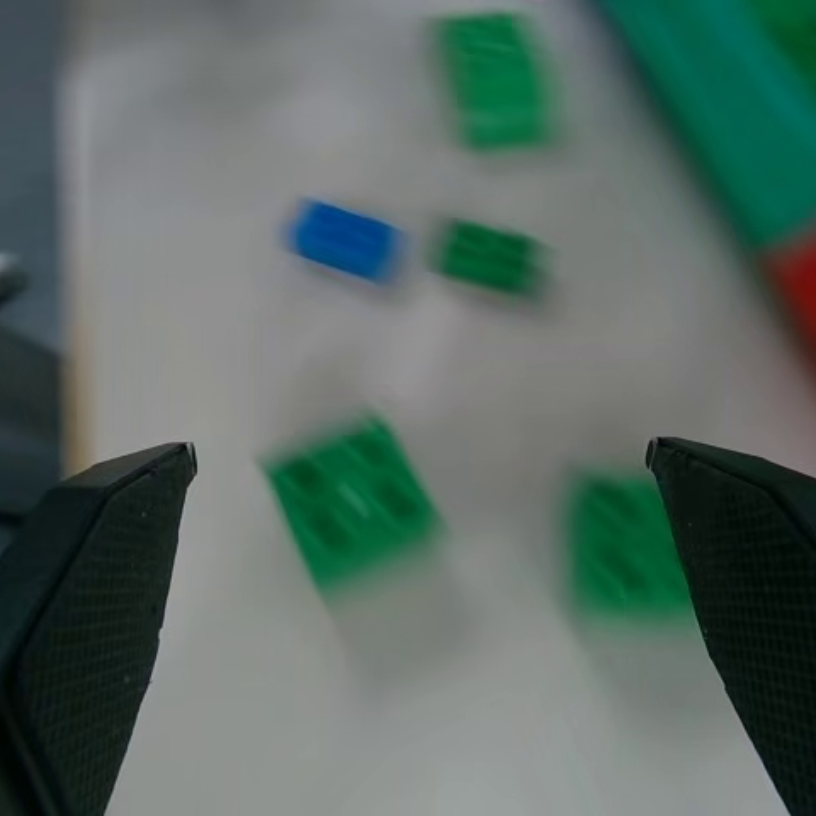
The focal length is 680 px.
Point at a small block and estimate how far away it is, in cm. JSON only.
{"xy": [340, 238], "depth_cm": 20.9}
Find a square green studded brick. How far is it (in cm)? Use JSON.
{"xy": [359, 510], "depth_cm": 15.6}
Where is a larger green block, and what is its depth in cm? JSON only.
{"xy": [798, 101], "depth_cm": 18.6}
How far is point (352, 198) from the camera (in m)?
0.23
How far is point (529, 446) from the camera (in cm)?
18.6
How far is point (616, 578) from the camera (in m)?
0.15
